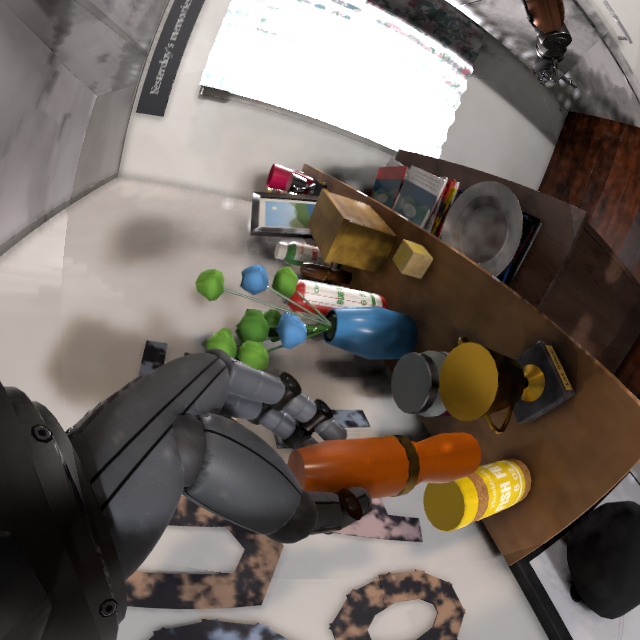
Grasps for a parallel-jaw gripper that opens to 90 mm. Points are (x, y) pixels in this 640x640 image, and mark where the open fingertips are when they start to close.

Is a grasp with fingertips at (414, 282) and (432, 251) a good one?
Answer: Yes

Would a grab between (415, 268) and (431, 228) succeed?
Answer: No

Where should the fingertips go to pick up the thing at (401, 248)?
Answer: [[412, 283], [429, 242]]

